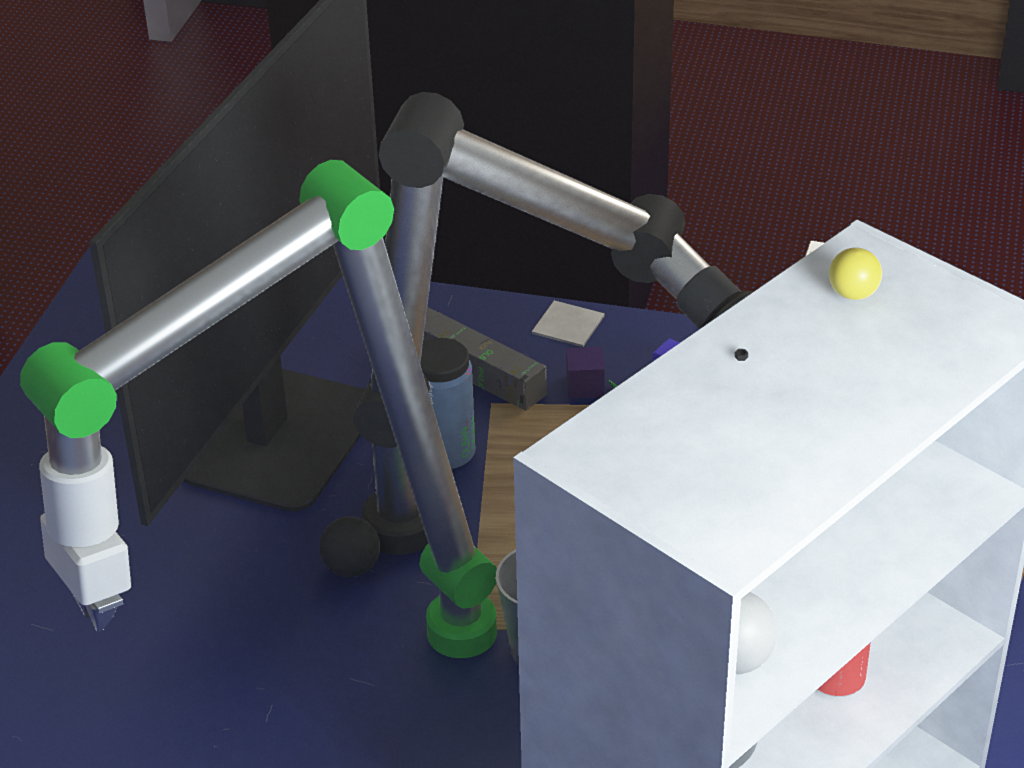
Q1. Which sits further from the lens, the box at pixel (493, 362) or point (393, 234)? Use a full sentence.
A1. Given point (393, 234) and the box at pixel (493, 362), the farther one from the lens is the box at pixel (493, 362).

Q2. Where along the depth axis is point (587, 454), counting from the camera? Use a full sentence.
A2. In camera coordinates, point (587, 454) has a depth of 5.1 ft.

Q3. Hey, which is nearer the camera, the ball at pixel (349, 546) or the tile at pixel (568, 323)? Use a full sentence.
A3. Between the ball at pixel (349, 546) and the tile at pixel (568, 323), the one more in the foreground is the ball.

